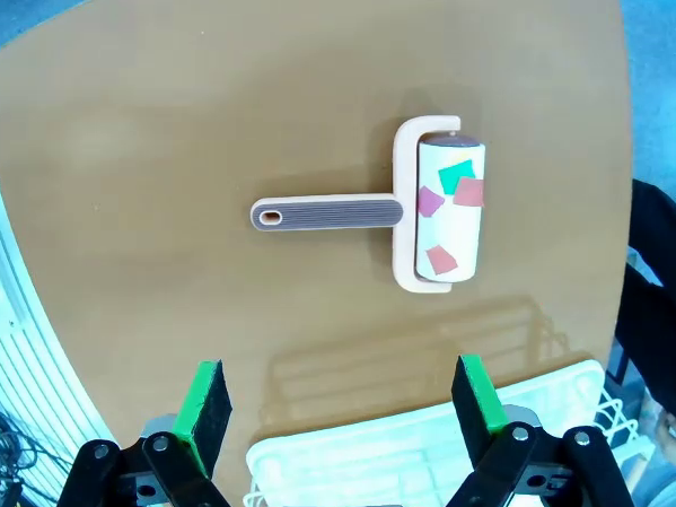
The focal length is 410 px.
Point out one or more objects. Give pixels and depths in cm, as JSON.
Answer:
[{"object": "roller", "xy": [448, 213], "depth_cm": 27.6}]

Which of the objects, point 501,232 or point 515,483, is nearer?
point 515,483

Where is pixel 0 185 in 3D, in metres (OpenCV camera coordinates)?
(-0.303, -0.061, 0.275)

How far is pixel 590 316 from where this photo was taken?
37.9 centimetres

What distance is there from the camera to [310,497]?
43.2cm

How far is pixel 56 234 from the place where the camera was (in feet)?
0.980

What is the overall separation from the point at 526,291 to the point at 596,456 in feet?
0.997

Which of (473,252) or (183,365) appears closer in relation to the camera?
(473,252)

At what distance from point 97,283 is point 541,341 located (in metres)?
0.433

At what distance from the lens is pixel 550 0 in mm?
262

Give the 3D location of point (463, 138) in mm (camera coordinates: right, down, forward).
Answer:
(91, -84, 281)

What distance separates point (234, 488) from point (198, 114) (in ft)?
1.350

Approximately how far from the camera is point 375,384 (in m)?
0.381

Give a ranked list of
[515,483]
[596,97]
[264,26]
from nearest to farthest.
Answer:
[515,483] < [264,26] < [596,97]

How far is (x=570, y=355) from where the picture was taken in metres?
0.395

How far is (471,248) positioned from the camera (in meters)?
0.289

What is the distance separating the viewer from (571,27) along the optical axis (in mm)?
271

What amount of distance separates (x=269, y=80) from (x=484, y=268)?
236 mm
